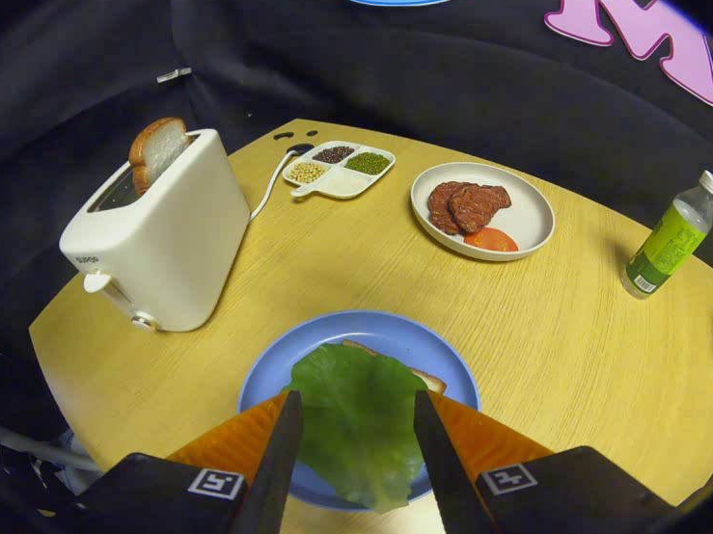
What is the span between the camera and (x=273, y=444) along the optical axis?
9.2cm

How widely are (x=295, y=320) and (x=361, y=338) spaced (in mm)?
78

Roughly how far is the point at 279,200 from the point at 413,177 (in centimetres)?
21.5

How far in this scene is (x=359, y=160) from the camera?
0.50 metres

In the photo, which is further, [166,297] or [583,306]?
[583,306]

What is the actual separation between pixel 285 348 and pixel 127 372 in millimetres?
215

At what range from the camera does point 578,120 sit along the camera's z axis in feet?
1.26

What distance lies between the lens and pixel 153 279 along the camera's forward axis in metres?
0.24

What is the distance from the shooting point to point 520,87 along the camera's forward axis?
0.40m

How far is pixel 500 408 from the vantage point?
0.24 meters

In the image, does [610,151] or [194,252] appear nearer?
[194,252]

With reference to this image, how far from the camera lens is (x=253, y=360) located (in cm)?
29.3

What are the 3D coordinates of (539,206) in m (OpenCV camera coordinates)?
(0.263, -0.102, 0.395)

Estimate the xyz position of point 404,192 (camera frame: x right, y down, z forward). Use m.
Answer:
(0.072, -0.129, 0.461)

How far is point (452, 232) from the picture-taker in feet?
1.25

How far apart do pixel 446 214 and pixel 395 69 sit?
377 mm

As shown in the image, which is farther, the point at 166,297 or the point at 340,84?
the point at 340,84

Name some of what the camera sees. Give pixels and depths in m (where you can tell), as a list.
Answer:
- blue plate (273, 369): 0.263 m
- round wooden table (573, 350): 0.268 m
- tomato slice (490, 240): 0.367 m
- bottle (669, 239)
- white toaster (157, 229): 0.228 m
- leafy greens (360, 422)
